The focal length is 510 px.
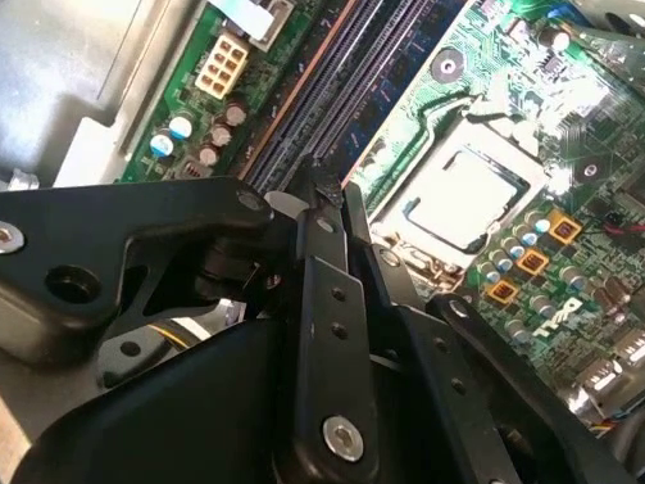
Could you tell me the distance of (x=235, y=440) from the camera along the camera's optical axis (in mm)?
65

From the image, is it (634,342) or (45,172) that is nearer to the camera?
(45,172)

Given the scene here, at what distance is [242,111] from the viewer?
16.8cm

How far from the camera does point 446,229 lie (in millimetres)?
207

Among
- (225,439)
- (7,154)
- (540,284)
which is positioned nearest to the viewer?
(225,439)

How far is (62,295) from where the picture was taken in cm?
6.9

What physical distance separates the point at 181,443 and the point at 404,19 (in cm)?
14.8

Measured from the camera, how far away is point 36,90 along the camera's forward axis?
0.611 ft

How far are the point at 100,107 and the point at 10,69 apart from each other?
34 mm

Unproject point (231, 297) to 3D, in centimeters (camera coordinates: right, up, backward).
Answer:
(-2.0, -1.2, -11.1)

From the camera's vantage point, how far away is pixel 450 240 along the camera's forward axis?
0.691ft

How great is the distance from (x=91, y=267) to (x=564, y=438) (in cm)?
8.3

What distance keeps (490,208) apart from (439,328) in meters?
0.115

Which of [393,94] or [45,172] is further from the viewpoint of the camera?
[45,172]

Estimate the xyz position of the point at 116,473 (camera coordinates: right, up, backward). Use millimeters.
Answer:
(-22, -25, -54)

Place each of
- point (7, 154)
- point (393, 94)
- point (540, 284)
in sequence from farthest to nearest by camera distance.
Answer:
point (540, 284) > point (7, 154) > point (393, 94)

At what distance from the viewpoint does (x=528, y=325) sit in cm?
24.5

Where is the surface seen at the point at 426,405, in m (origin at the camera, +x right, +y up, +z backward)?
(0.016, -0.026, -0.081)

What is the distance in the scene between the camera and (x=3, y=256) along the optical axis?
0.066 m

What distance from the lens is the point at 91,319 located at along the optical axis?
0.218 feet

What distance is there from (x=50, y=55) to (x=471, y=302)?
20.1 centimetres

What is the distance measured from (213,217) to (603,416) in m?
0.231

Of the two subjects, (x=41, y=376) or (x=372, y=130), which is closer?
(x=41, y=376)
